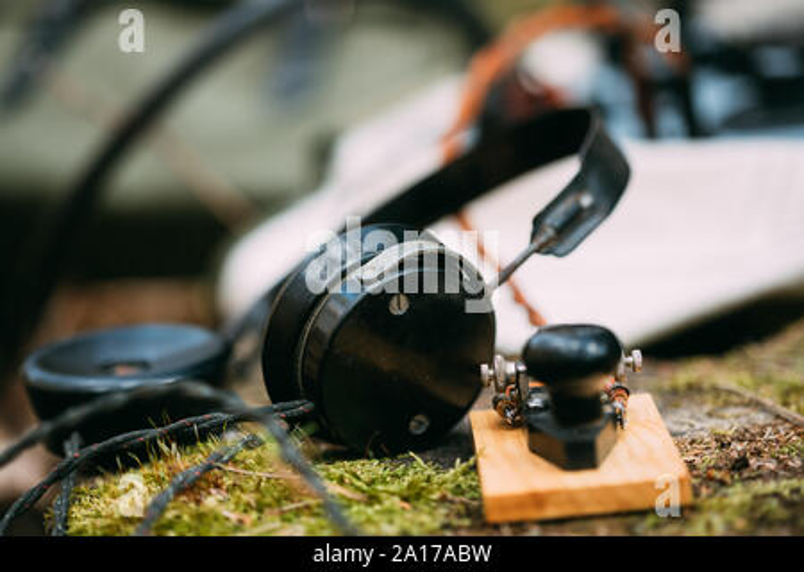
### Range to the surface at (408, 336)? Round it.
It's about 32 centimetres away.

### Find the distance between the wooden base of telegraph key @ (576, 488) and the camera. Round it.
Its depth is about 29 centimetres.

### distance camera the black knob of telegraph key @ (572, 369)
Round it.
About 28 centimetres from the camera.

